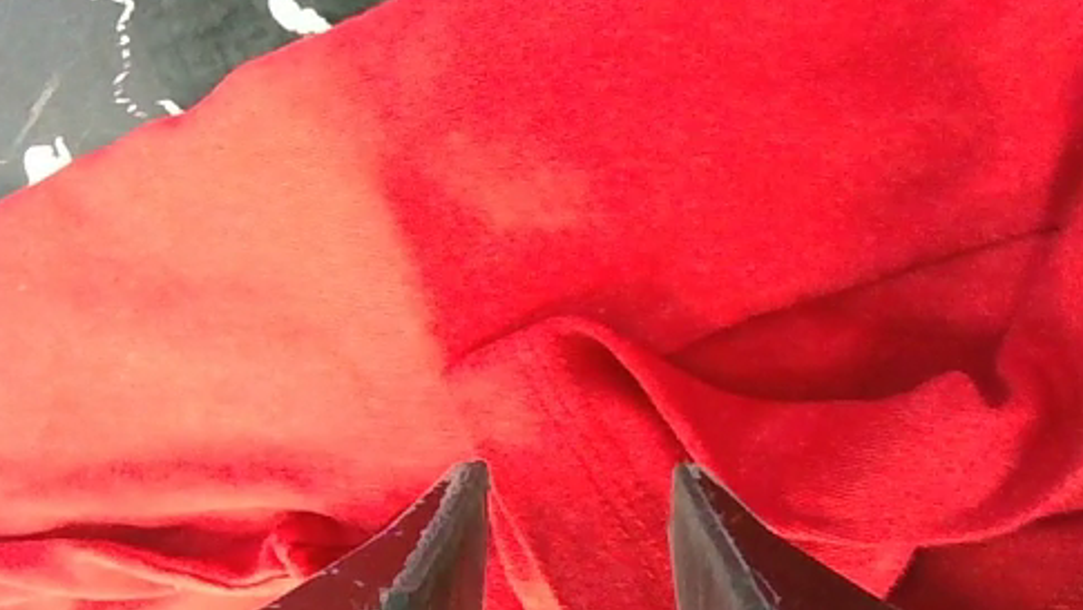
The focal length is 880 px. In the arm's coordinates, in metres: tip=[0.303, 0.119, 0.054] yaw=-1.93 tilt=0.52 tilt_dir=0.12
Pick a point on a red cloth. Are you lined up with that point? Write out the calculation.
Red cloth: at (836, 168)
Going straight down, the gripper lands at: (604, 426)
Error right in the image ≈ 0.038 m
Error up in the image ≈ 0.047 m
Image right, in the arm's axes = (cos(yaw), sin(yaw)) = (cos(-1.93), sin(-1.93)) = (-0.352, -0.936)
Image up, in the arm's axes = (-sin(yaw), cos(yaw)) = (0.936, -0.352)
Move = error right × image right + error up × image up = 0.038 × (-0.352, -0.936) + 0.047 × (0.936, -0.352) = (0.031, -0.052) m
Goal = tip + move = (0.303, 0.119) + (0.031, -0.052) = (0.334, 0.067) m
Length of the move = √(0.031² + (-0.052)²) = 0.061 m
Lined up (within 0.02 m)? 0.061 ≥ 0.02, so no
